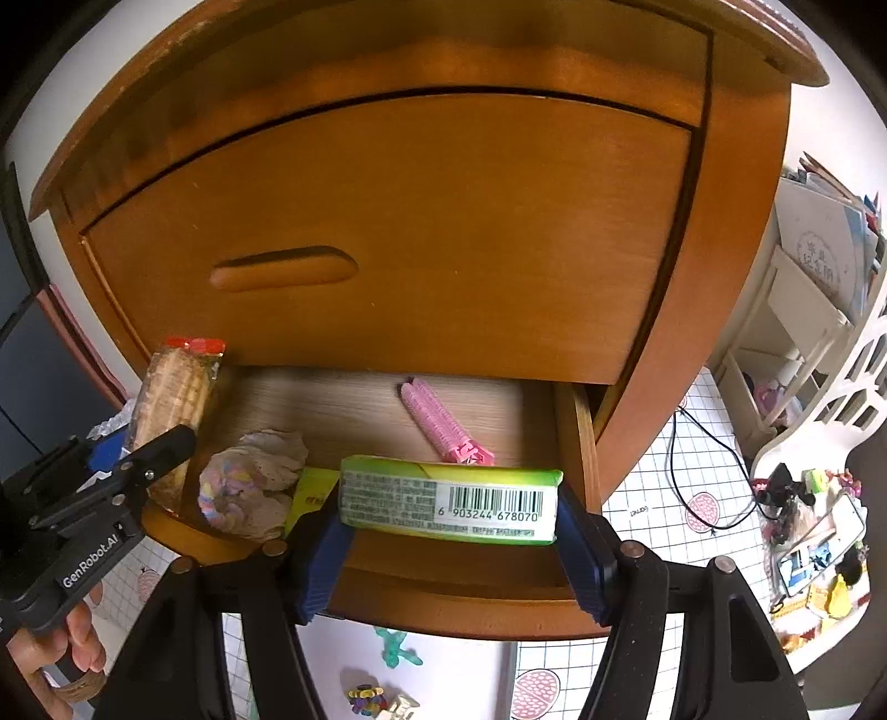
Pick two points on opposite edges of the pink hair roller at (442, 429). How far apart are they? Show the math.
Physical size: about 2.9 cm
Endpoints: (429, 441), (454, 418)
Size in pixels = sqrt((454 - 429)^2 + (441 - 418)^2) = 34 px
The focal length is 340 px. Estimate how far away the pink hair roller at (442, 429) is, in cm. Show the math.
Depth = focal length * physical size / size in pixels = 340 * 2.9 / 34 = 29.0 cm
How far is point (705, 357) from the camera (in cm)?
15.3
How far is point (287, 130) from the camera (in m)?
0.099
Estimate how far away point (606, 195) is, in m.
0.110
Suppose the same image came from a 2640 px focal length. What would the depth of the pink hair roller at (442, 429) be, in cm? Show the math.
Depth = focal length * physical size / size in pixels = 2640 * 2.9 / 34 = 225.2 cm
